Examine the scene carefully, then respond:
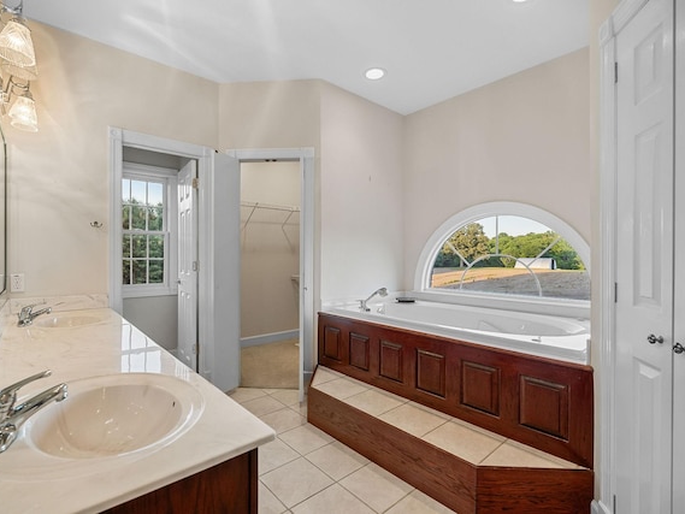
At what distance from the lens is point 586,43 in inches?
100.0

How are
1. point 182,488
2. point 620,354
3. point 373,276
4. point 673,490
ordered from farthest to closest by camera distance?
point 373,276 → point 620,354 → point 673,490 → point 182,488

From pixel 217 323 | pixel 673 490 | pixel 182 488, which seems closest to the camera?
pixel 182 488

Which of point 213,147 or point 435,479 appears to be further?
point 213,147

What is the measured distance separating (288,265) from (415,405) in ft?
9.81

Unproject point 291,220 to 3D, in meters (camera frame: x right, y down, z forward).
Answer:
(-0.72, -0.51, 4.87)

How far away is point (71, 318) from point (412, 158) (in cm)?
325

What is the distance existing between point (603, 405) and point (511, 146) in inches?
86.3

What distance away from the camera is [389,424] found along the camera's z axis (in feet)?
6.65

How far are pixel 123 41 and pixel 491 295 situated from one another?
139 inches

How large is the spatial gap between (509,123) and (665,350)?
2.33m

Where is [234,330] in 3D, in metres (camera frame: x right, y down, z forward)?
(-0.96, 0.65, 3.03)

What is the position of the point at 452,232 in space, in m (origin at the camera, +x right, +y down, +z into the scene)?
(1.08, -0.24, 3.47)

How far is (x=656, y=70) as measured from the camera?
4.09ft

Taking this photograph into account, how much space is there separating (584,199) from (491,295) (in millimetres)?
1047

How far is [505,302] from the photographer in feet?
9.90

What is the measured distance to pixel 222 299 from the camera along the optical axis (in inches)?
116

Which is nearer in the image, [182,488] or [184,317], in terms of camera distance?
[182,488]

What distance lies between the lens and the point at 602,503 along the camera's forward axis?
151 cm

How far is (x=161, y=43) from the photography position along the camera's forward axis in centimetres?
244

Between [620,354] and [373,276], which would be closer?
[620,354]

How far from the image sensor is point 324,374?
9.24ft

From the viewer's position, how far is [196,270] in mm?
2949
